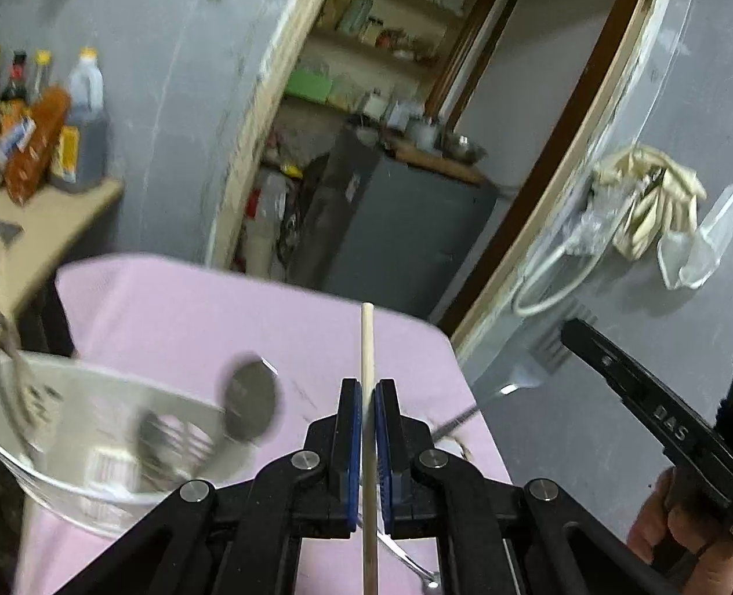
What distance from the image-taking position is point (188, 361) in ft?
1.083

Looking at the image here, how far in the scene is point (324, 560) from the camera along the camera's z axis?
23.4 cm

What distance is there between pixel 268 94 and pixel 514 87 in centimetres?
116.5

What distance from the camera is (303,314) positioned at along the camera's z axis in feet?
1.486

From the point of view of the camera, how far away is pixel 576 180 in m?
0.740

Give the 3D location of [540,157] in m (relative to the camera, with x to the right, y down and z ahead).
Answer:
(0.468, -0.376, 0.826)

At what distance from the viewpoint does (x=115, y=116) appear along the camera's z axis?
468mm

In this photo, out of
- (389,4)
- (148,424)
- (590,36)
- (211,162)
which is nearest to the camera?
(148,424)

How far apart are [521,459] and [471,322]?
0.424 metres

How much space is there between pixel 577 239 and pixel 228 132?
74.3 centimetres

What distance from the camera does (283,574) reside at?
4.5 cm

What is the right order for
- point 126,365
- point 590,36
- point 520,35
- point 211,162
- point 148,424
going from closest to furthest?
point 148,424, point 126,365, point 211,162, point 590,36, point 520,35

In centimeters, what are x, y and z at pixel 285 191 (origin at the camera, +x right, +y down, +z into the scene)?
(-37.9, -49.4, 158.5)

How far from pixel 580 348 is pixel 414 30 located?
201.9 centimetres

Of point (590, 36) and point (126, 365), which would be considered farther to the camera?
point (590, 36)

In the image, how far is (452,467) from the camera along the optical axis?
75 millimetres

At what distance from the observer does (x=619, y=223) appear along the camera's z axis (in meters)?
0.631

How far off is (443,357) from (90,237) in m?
0.736

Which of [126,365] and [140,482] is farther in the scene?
[126,365]

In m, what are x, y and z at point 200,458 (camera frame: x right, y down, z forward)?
(-0.111, 0.108, 0.204)

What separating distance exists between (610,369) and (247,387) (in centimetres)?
19.1

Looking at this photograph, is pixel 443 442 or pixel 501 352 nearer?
pixel 443 442

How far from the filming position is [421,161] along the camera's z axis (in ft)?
3.521
